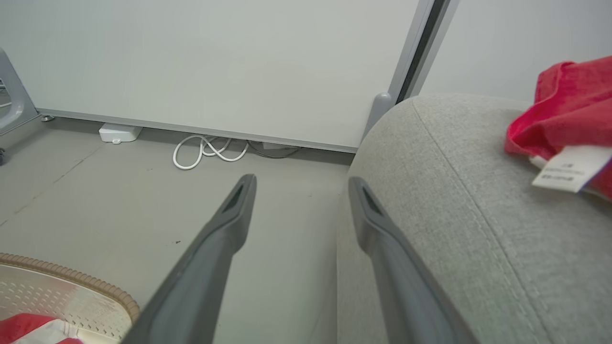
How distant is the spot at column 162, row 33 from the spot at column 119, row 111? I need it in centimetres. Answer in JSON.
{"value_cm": 26.3}
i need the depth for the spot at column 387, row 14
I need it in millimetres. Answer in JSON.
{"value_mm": 450}
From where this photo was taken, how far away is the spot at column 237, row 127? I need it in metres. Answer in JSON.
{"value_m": 0.628}
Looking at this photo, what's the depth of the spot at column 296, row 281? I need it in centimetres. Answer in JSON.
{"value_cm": 42.8}
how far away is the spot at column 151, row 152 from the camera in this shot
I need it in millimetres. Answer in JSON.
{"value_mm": 649}
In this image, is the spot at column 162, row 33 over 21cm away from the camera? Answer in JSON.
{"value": true}
